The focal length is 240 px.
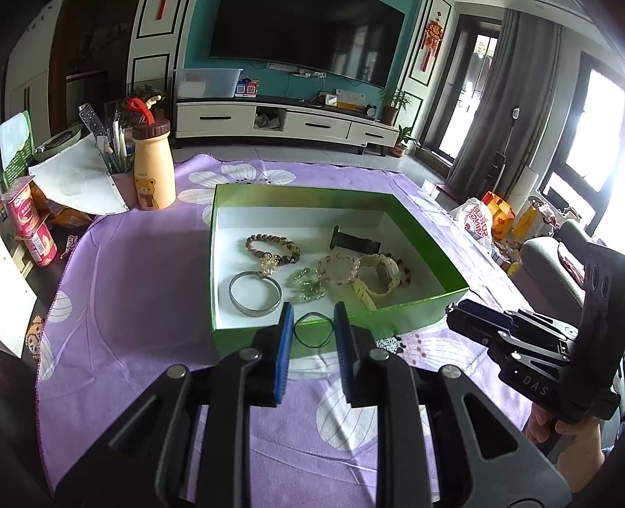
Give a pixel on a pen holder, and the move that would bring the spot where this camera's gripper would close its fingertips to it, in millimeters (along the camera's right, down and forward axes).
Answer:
(117, 164), offset (-326, -174, 155)

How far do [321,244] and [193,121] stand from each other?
1647 mm

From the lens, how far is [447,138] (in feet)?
8.23

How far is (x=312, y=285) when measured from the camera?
0.29 metres

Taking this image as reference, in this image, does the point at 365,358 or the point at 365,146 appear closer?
the point at 365,358

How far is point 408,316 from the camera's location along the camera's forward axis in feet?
0.73

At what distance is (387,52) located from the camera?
169.1 cm

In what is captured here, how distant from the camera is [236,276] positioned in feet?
0.88

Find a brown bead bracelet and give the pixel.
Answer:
(274, 248)

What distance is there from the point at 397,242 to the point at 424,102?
2815 mm

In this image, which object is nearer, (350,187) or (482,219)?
(350,187)

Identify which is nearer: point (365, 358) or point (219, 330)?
point (365, 358)

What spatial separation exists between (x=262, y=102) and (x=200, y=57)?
0.70 m

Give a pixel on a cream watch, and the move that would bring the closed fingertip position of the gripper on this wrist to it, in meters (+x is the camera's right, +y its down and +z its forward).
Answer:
(381, 274), offset (0.090, 0.000, 0.174)

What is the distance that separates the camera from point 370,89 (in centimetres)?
197.4

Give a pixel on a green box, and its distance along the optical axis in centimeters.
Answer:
(391, 313), 20.0 centimeters

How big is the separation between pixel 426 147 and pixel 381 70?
126.6cm

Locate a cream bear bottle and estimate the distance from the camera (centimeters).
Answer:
(152, 168), 28.6 centimeters

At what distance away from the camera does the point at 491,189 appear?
1.65 m

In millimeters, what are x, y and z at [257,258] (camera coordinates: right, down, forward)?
(-70, 14, 301)

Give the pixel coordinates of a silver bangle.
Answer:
(255, 294)

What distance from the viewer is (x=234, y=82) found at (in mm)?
1338

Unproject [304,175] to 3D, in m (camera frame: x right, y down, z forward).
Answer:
(-0.017, -0.162, 0.522)
